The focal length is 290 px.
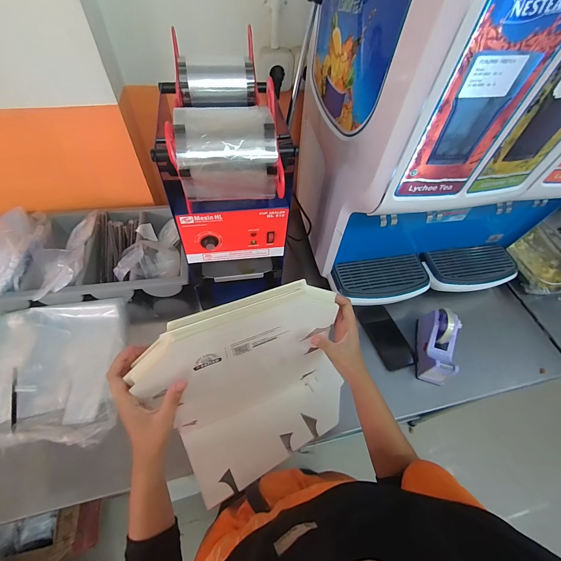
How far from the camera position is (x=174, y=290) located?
2.595ft

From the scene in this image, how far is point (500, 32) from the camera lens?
11.28 inches

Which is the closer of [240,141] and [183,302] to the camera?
[240,141]

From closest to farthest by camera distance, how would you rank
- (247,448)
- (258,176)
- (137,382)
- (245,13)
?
(137,382) < (258,176) < (247,448) < (245,13)

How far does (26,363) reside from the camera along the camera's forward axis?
24.93 inches

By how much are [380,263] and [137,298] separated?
658 millimetres

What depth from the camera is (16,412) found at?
0.582m

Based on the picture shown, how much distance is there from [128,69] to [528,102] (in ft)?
2.589

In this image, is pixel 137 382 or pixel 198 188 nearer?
pixel 137 382

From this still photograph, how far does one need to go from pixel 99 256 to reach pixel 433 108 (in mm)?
779

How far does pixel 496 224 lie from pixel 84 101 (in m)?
1.089

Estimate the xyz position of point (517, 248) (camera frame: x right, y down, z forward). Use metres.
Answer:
(0.782, -0.104, 0.955)

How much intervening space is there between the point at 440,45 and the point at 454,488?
50.7 centimetres

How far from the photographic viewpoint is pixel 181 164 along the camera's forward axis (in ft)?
1.200

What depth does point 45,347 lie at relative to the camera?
660 mm

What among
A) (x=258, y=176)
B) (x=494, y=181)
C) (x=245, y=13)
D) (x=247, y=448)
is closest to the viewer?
(x=258, y=176)

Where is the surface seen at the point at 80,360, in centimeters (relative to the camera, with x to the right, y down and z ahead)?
(-45.4, 18.2, 65.6)

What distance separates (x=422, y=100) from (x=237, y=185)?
251 mm

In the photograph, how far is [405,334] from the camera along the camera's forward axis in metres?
0.855

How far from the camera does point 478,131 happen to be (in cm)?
38.0

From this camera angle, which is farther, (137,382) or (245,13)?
(245,13)

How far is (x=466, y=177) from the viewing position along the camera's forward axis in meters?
0.440

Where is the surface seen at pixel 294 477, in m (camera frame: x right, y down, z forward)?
(0.024, 0.332, 0.487)
